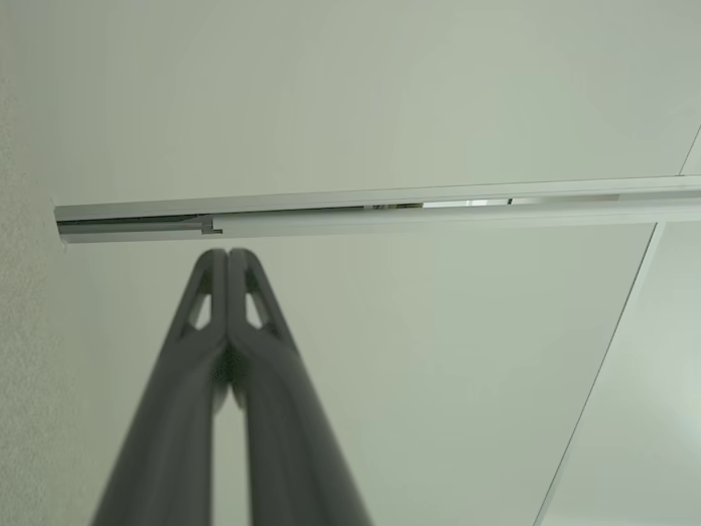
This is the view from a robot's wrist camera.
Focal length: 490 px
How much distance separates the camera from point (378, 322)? 79.2cm
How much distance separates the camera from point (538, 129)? 68.5cm
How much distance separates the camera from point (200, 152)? 59.5cm
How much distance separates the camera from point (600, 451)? 108.3cm
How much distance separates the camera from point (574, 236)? 78.8cm
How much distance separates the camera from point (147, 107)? 55.3cm
